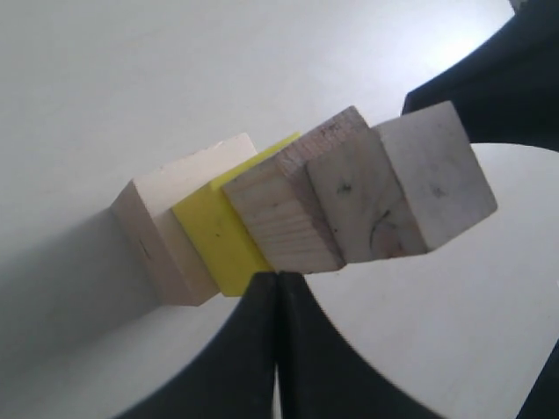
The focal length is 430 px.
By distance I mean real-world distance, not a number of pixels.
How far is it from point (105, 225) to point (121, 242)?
0.053 feet

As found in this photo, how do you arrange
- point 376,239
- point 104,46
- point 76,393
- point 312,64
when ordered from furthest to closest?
point 312,64 > point 104,46 > point 76,393 > point 376,239

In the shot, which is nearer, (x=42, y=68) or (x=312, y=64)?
(x=42, y=68)

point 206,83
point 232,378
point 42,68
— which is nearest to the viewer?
point 232,378

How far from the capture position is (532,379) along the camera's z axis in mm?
480

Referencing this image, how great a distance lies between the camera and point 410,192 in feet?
0.41

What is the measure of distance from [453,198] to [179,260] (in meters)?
0.15

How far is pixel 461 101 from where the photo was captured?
0.15 metres

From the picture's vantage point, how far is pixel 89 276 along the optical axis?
29.0 centimetres

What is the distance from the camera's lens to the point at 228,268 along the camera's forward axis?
221 mm

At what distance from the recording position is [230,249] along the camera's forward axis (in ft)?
0.68

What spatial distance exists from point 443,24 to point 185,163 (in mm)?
430

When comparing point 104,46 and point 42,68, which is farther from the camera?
point 104,46

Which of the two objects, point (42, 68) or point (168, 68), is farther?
point (168, 68)

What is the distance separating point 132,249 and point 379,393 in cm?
26.7

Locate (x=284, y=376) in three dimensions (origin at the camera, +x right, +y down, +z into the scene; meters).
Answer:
(0.001, 0.036, 0.096)

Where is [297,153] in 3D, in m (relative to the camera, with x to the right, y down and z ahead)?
(0.007, -0.021, 0.157)

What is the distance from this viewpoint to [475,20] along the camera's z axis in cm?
56.4

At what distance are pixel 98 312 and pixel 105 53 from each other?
189 mm

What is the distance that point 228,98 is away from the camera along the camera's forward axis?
36.6 centimetres

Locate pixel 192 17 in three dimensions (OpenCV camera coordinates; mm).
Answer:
(-74, -165, 364)

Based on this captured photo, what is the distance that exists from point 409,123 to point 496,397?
1.393ft

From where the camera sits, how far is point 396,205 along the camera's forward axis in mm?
128
